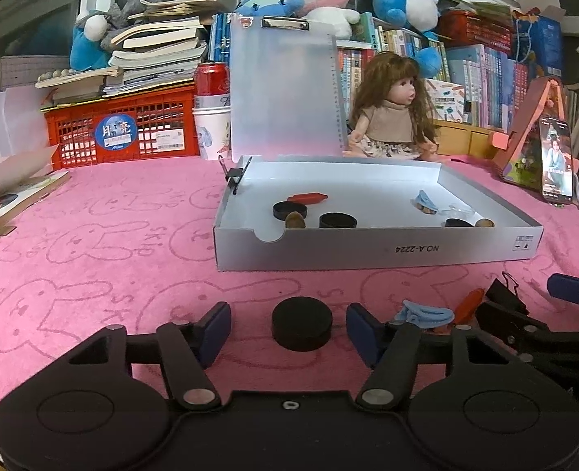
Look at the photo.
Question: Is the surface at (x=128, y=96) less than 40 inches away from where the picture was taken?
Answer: Yes.

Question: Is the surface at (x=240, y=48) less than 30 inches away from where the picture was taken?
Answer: Yes.

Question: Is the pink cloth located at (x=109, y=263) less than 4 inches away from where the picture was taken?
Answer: No.

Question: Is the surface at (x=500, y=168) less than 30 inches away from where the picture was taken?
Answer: Yes.

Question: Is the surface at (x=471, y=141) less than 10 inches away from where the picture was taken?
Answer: No.

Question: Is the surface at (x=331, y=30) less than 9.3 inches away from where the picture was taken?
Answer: No.

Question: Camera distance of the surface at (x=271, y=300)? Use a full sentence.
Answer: The surface at (x=271, y=300) lies at roughly 7.4 inches from the camera.

